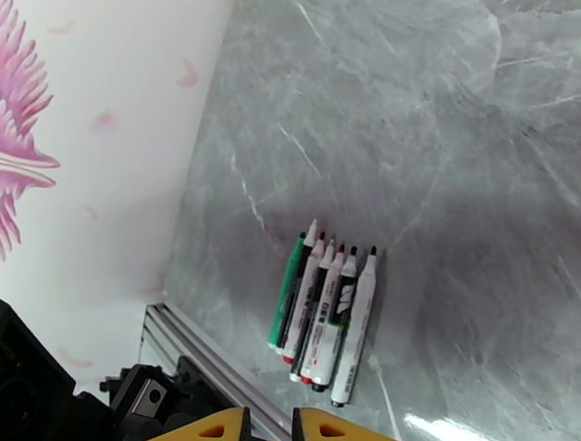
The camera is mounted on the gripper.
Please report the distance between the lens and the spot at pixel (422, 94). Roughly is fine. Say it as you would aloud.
Three hundred twenty-six millimetres.
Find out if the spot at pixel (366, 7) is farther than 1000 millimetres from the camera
No.
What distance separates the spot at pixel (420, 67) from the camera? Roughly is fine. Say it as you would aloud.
Three hundred thirty-one millimetres.
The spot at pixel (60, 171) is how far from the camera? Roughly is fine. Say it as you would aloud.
Six hundred forty-five millimetres.
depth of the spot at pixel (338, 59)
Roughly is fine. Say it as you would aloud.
Four hundred twenty-eight millimetres.
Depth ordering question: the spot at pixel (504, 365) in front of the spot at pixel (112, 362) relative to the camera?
Yes.
